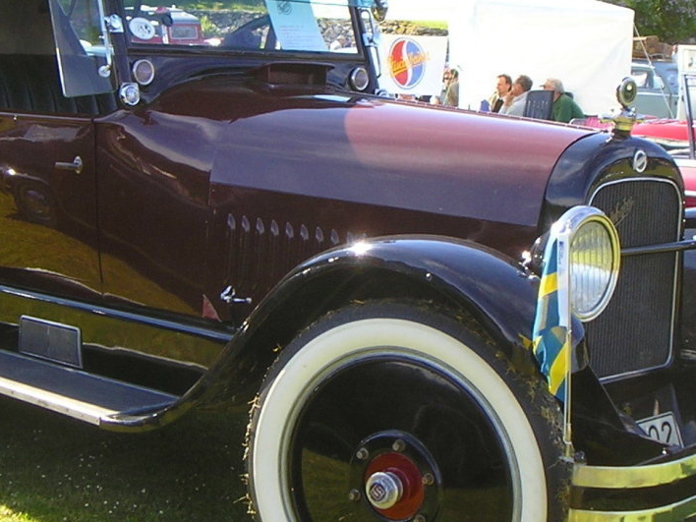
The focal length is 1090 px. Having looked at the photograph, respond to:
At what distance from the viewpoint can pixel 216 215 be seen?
371 centimetres

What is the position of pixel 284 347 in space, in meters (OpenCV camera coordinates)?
(-0.19, 0.25, 3.25)

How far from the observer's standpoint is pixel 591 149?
3.34m

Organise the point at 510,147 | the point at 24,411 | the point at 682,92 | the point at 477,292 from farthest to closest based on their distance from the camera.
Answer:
the point at 682,92 → the point at 24,411 → the point at 510,147 → the point at 477,292

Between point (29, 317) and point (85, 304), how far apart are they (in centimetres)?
32

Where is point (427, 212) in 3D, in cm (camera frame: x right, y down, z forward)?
(24, -15, 335)

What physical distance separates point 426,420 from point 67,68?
1884 mm

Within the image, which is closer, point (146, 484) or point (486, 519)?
point (486, 519)

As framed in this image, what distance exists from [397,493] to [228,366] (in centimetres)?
68

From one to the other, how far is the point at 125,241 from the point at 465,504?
166cm

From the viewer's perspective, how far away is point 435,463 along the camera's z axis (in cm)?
294

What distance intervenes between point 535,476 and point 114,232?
1.87m

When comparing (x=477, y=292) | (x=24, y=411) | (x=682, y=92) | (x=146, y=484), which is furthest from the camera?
(x=682, y=92)

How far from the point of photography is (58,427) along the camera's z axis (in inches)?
194

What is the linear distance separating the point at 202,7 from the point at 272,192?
972 mm

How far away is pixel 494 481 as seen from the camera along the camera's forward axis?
2844 mm

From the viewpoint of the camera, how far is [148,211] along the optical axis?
151 inches

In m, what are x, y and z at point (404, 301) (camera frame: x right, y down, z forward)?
(0.15, 0.11, 3.01)

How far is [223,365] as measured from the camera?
3.30m

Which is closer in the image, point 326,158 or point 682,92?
point 326,158

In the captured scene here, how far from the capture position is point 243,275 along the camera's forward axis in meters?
3.69

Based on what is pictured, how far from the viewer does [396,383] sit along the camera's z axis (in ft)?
9.85

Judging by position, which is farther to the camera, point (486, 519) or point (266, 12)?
point (266, 12)
